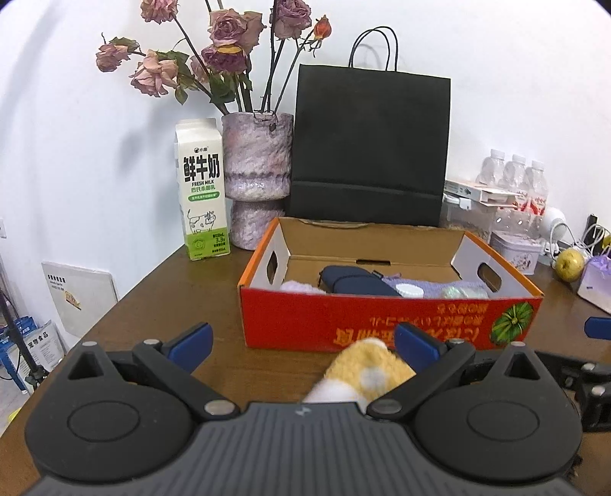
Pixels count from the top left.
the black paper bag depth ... 16.4 in
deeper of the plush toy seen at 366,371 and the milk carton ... the milk carton
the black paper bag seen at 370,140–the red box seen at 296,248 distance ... 8.4 in
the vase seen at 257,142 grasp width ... 4.3 in
